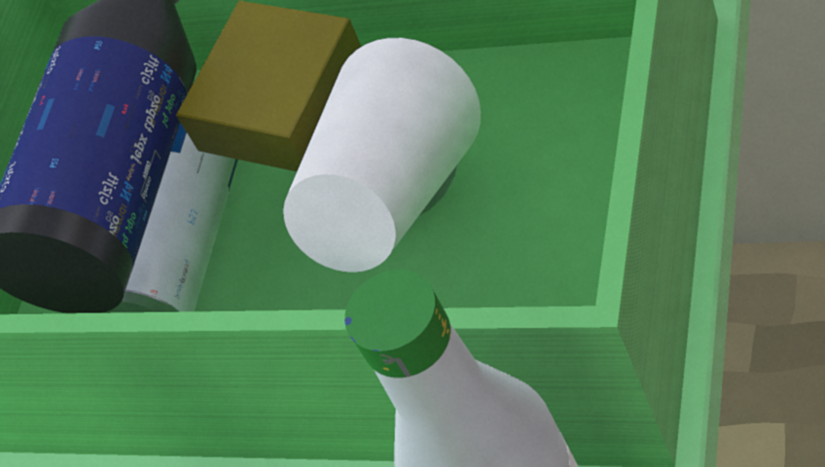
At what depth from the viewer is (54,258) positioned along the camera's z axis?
69.7 cm

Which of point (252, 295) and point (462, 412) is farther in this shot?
point (252, 295)

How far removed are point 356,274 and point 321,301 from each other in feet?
0.073

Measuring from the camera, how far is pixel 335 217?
65.5cm

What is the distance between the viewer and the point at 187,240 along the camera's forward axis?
795mm

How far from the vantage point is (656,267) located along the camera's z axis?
66.0 cm

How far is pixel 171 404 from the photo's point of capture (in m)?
0.722

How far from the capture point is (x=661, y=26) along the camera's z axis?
0.685 metres

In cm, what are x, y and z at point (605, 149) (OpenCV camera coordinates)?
(9.8, -4.3, 79.3)

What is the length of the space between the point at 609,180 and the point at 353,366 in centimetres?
19.3

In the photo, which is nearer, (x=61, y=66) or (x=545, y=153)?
(x=61, y=66)

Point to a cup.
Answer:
(380,152)

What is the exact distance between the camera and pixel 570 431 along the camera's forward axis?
2.205 feet

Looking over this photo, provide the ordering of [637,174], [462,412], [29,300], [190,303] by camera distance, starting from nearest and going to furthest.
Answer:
[462,412] < [637,174] < [29,300] < [190,303]

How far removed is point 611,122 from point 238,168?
0.690 feet

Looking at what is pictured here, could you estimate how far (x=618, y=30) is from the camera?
2.719 ft

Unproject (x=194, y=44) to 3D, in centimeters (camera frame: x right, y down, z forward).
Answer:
(-12.7, -11.0, 90.4)

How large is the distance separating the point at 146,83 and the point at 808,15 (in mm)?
673
